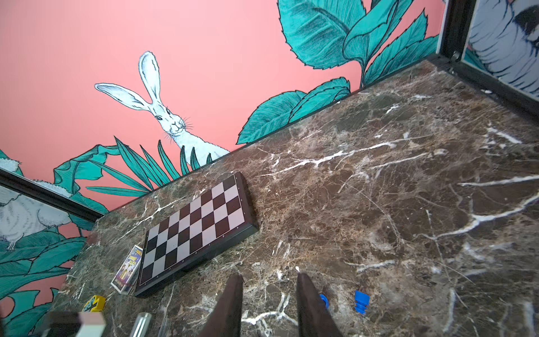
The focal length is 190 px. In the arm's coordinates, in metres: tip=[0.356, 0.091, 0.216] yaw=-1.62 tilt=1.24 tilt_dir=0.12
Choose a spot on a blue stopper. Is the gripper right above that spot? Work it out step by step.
Blue stopper: at (362, 297)
Spot straight below the gripper: (341, 326)
Gap right in the picture ≈ 0.033 m
Gap up in the picture ≈ 0.025 m
Picture right, in the arm's axes = (cos(yaw), sin(yaw)) = (cos(-1.62), sin(-1.62)) = (-0.049, -0.999)
Picture up, in the arm's axes = (-sin(yaw), cos(yaw)) = (0.999, -0.049)
Move = gap right · picture right + gap up · picture up = 0.033 · (-0.049, -0.999) + 0.025 · (0.999, -0.049) = (0.023, -0.034) m
Goal = tip + move = (0.356, 0.091) + (0.023, -0.034) = (0.379, 0.057) m
Distance to move = √(0.023² + (-0.034)²) = 0.041 m
Lined up (within 0.02 m)? 0.041 ≥ 0.02, so no
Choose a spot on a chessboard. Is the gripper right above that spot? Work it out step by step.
Chessboard: at (210, 225)
Spot straight below the gripper: (341, 326)
Gap right in the picture ≈ -0.212 m
Gap up in the picture ≈ 0.158 m
Picture right, in the arm's axes = (cos(yaw), sin(yaw)) = (cos(-1.62), sin(-1.62)) = (-0.049, -0.999)
Picture up, in the arm's axes = (-sin(yaw), cos(yaw)) = (0.999, -0.049)
Move = gap right · picture right + gap up · picture up = -0.212 · (-0.049, -0.999) + 0.158 · (0.999, -0.049) = (0.168, 0.204) m
Goal = tip + move = (0.356, 0.091) + (0.168, 0.204) = (0.524, 0.295) m
Distance to move = √(0.168² + 0.204²) = 0.264 m
Lined up (within 0.02 m)? 0.264 ≥ 0.02, so no
